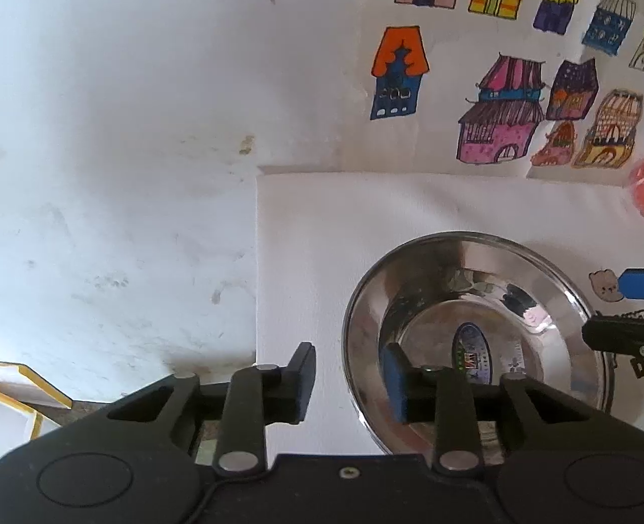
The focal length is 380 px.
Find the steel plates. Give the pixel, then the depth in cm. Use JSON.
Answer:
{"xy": [472, 313], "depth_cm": 21.9}

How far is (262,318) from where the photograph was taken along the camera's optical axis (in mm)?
228

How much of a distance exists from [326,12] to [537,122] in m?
0.204

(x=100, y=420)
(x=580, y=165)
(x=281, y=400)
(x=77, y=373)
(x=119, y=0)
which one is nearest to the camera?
(x=100, y=420)

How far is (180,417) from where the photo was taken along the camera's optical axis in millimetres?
74

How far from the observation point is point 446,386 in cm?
9.0

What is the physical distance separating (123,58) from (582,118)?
393 mm

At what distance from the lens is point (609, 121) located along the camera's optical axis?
0.893ft

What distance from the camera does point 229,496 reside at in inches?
1.99

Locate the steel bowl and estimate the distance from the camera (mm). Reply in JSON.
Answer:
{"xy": [371, 298], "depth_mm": 203}

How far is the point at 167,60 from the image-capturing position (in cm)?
22.7

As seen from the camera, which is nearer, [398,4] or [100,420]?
[100,420]

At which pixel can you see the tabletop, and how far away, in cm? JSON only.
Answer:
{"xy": [326, 227], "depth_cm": 27.4}

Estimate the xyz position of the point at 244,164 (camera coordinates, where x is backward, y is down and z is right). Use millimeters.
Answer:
(-306, -82, -66)

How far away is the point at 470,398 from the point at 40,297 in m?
0.558

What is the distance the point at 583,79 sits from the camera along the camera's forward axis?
0.789 feet

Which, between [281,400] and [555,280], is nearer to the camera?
[281,400]

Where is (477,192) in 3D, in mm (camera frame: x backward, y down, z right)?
(-303, -60, 134)

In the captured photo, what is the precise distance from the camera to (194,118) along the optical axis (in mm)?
268

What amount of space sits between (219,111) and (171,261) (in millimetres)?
191
